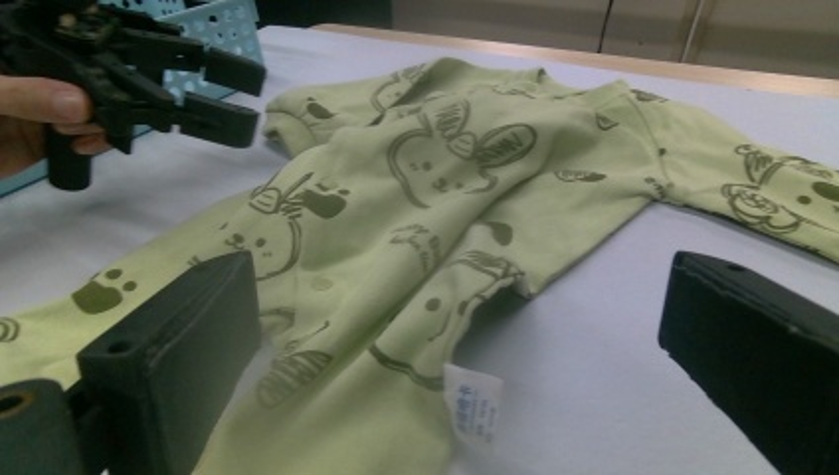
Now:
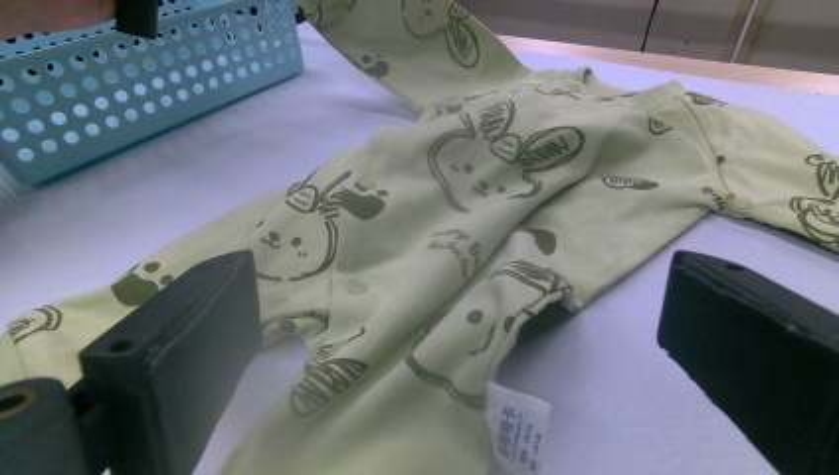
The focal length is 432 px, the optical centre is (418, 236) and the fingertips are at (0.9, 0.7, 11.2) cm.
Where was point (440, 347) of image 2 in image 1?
[401, 335]
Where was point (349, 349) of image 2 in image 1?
[314, 342]
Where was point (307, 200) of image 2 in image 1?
[270, 202]
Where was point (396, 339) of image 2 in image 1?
[360, 330]
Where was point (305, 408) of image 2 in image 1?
[272, 400]
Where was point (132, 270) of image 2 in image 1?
[92, 278]
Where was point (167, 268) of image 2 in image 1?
[130, 274]
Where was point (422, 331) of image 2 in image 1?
[385, 322]
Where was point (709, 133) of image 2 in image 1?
[652, 128]
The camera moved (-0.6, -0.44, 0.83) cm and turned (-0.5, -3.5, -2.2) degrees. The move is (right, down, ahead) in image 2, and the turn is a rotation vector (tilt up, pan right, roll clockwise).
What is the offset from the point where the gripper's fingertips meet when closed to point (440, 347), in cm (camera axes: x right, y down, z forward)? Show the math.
In image 1: (401, 335)
Lens distortion: small
With the camera's turn undone = (401, 335) rotated by (0.5, 3.5, 2.2) degrees = (424, 331)
Disparity in x = 424 - 440 = -16 px
Pixels from centre = 424 - 418 = 6 px
Depth = (focal length * move right - pixels from centre * move ahead) / disparity = (432 * (-0.6) - 6 * 0.83) / (-16) = (-259.2 - 4.98) / (-16) = -264.18 / (-16) = 16.5 cm
Right of the camera = (x - centre x) * depth / focal length = (440 - 418) * 16.5 / 432 = 0.8 cm
Down from the camera = (y - centre y) * depth / focal length = (347 - 236) * 16.5 / 432 = 4.2 cm
Offset = (right, down, depth) - fingertips = (0.8, 4.2, 16.5) - (0.9, 0.7, 11.2) = (-0.1, 3.5, 5.3) cm
Would the fingertips close on that exact spot? no
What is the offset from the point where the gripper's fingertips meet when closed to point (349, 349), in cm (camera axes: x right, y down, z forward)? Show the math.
In image 1: (314, 342)
Lens distortion: small
With the camera's turn undone = (314, 342) rotated by (0.5, 3.5, 2.2) degrees = (338, 333)
Disparity in y = 333 - 349 = -16 px
Pixels from centre = 333 - 236 = 97 px
Depth = (focal length * move down - pixels from centre * move ahead) / disparity = (432 * (-0.44) - 97 * 0.83) / (-16) = (-190.08 - 80.51) / (-16) = -270.59 / (-16) = 16.9 cm
Right of the camera = (x - centre x) * depth / focal length = (349 - 418) * 16.9 / 432 = -2.7 cm
Down from the camera = (y - centre y) * depth / focal length = (349 - 236) * 16.9 / 432 = 4.4 cm
Offset = (right, down, depth) - fingertips = (-2.7, 4.4, 16.9) - (0.9, 0.7, 11.2) = (-3.6, 3.7, 5.7) cm
Would the fingertips close on that exact spot? no
